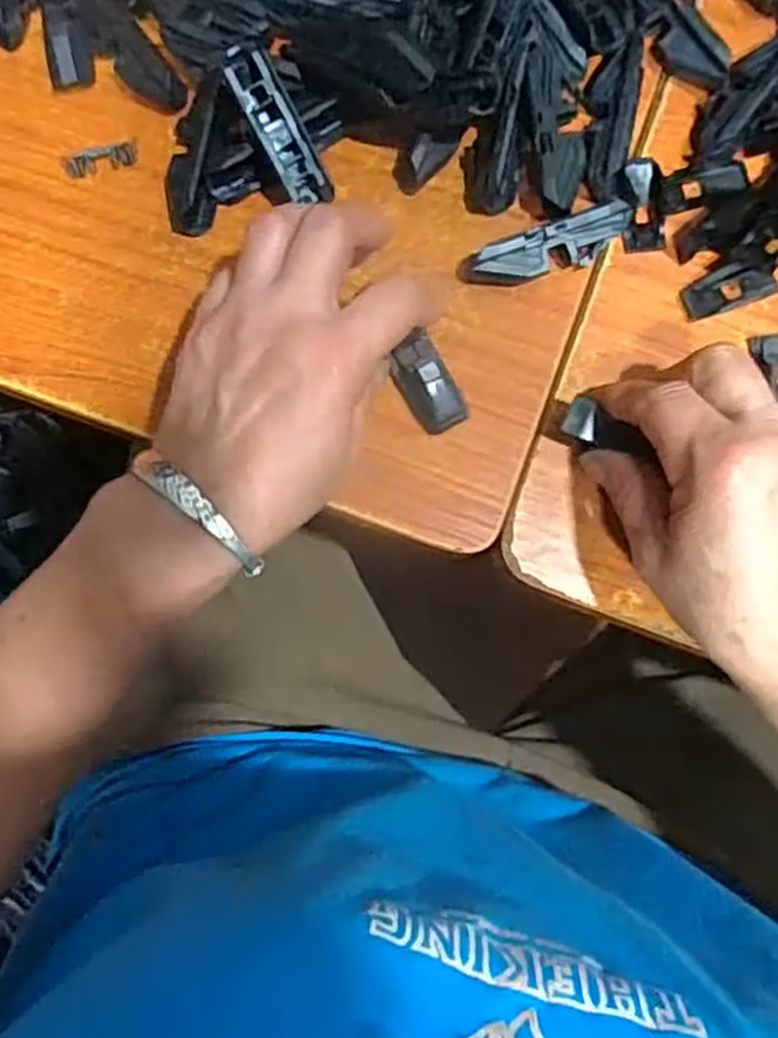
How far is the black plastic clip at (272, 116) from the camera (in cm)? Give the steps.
Edges: (235, 47), (318, 203)
Actual size ≈ 7.9 cm
Size in the image = √((318 − 235)² + (203 − 47)²) = 177 px
Focal length ≈ 800 px
Distance = focal length × actual size / size in the image = 800 × 7.9 / 177 = 35.7 cm
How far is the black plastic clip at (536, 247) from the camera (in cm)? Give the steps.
Edges: (461, 276), (634, 218)
Actual size ≈ 8.2 cm
Size in the image = √((634 − 461)² + (276 − 218)²) = 182 px
Distance = focal length × actual size / size in the image = 800 × 8.2 / 182 = 36.0 cm
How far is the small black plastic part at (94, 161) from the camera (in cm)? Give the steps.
Edges: (62, 168), (138, 151)
Actual size ≈ 3.7 cm
Size in the image = √((138 − 62)² + (168 − 151)²) = 78 px
Distance = focal length × actual size / size in the image = 800 × 3.7 / 78 = 37.9 cm
